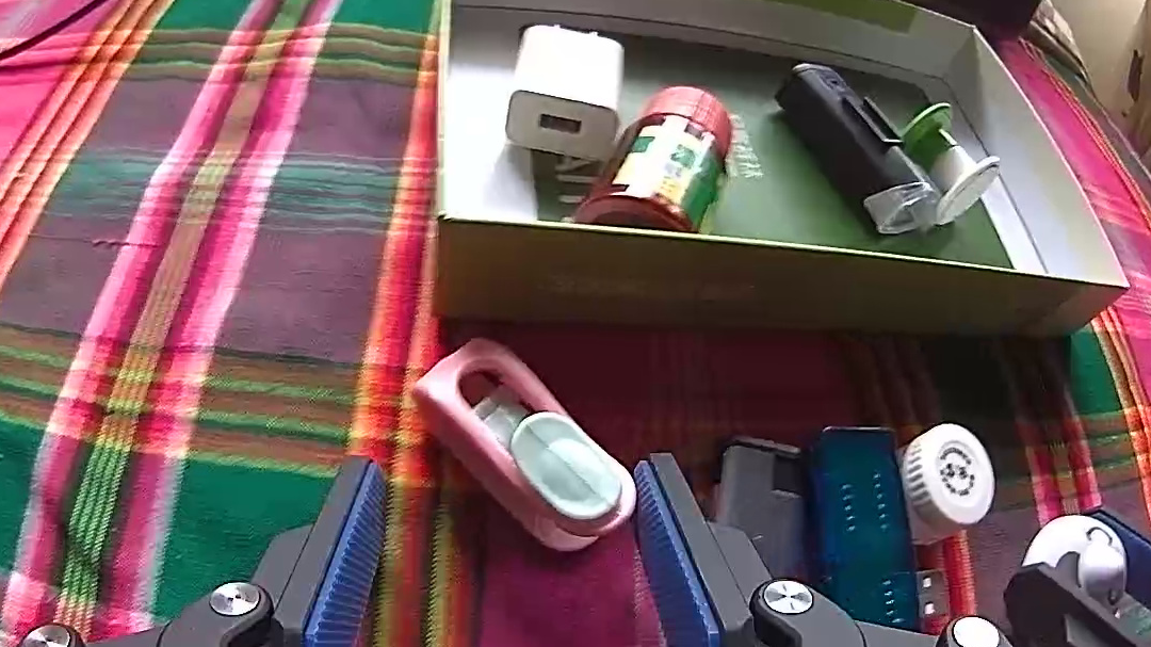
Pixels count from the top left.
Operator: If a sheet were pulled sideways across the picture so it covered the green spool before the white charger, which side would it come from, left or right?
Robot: Right
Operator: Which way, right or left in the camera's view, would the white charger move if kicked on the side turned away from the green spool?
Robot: Right
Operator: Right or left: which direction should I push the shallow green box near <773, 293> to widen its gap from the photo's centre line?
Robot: Right
